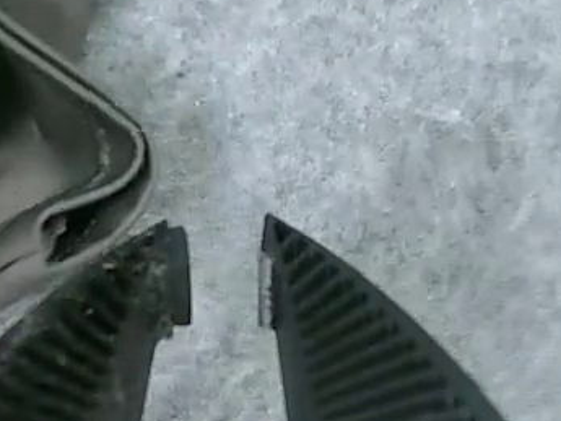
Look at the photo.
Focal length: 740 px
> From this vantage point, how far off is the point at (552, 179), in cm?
I'd estimate 20.7 cm.
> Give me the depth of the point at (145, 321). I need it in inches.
Approximately 4.6 in.
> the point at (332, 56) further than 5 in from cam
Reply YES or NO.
YES
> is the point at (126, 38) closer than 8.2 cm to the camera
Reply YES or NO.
NO
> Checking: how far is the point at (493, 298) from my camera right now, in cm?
The depth is 21.4 cm.
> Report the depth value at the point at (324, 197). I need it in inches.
7.4 in from the camera.
